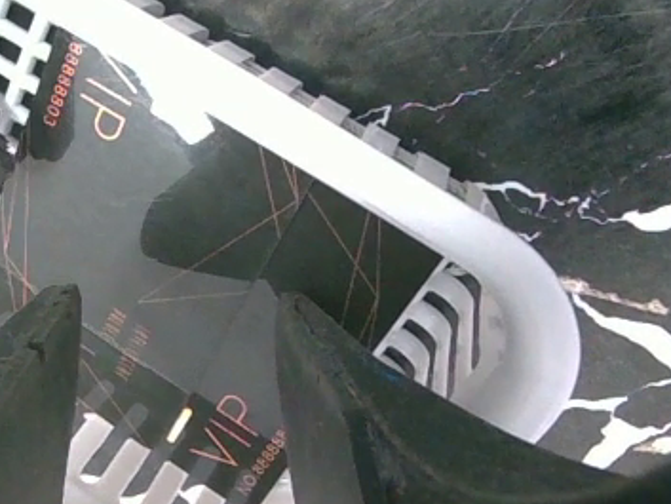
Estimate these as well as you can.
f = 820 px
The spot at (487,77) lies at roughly 14cm from the camera.
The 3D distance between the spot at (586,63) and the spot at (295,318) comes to 6cm.
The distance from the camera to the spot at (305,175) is 15cm.
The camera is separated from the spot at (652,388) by 16cm.
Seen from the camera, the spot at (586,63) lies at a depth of 14cm.
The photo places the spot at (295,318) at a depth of 13cm.
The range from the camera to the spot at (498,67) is 14cm.
